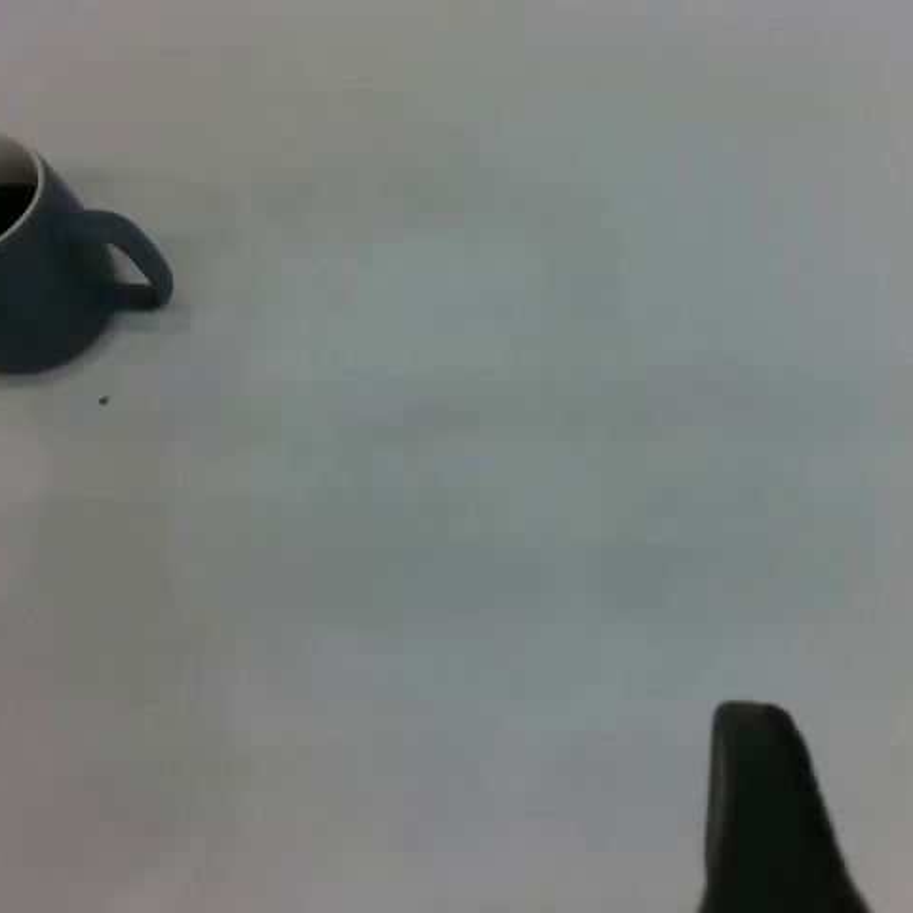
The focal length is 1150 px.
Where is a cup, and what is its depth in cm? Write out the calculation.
Location: (19, 290)
Edges: (44, 160), (44, 369)
Apparent size = 369 - 160 = 209 px
Real size ≈ 9.3 cm
Distance = focal length * real size / apparent size = 1150 * 9.3 / 209 = 51.2 cm
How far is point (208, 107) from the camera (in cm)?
58.6
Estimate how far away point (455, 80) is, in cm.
58.9
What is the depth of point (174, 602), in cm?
46.1
